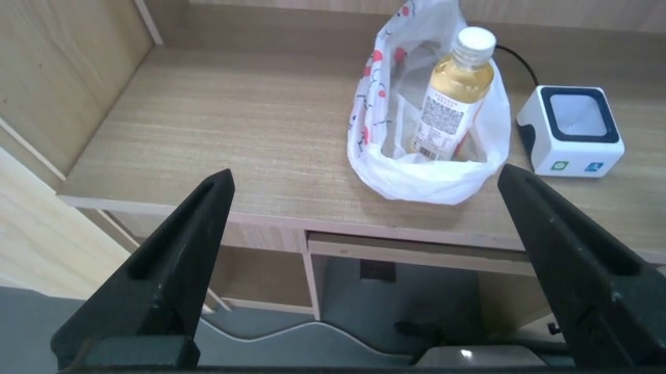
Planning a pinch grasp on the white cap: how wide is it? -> Roughly 37 millimeters
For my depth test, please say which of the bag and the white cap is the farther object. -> The bag
